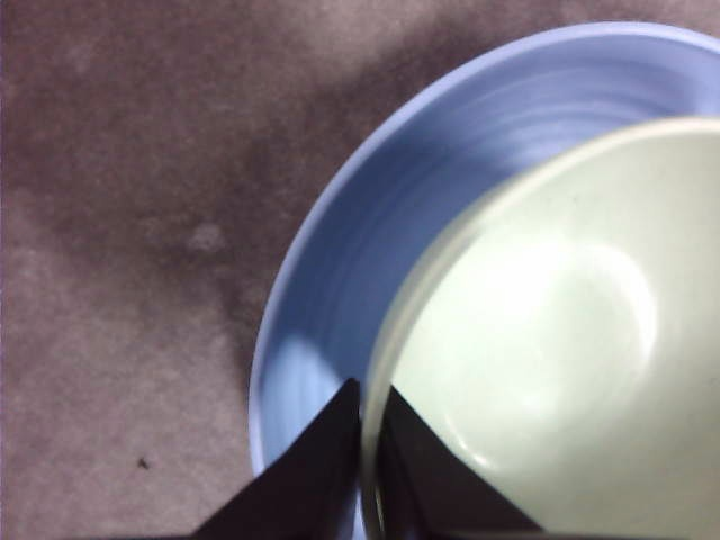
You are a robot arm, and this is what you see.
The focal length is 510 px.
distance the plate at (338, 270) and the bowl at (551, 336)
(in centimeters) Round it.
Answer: 7 cm.
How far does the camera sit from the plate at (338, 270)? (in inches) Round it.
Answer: 6 in.
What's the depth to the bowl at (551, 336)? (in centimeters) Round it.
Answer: 16 cm.
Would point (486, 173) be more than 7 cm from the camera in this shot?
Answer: Yes.
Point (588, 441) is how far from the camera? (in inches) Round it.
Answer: 6 in.
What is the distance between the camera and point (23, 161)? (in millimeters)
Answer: 131 mm.
